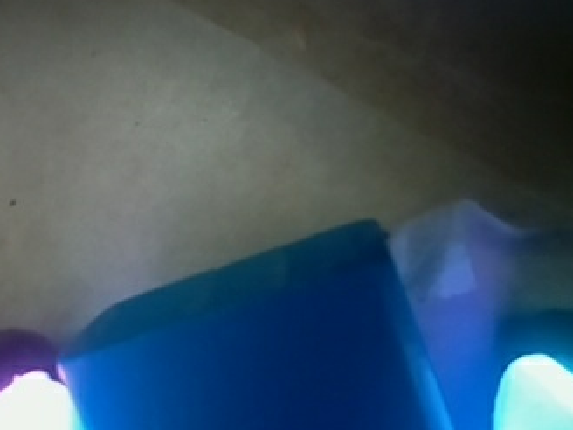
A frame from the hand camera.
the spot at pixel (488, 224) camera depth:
7.3cm
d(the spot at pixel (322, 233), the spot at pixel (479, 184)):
2.1cm
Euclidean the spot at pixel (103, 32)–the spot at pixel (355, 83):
3.2cm
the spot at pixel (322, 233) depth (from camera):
7.1cm
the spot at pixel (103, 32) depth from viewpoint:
7.0cm
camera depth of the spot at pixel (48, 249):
7.1cm
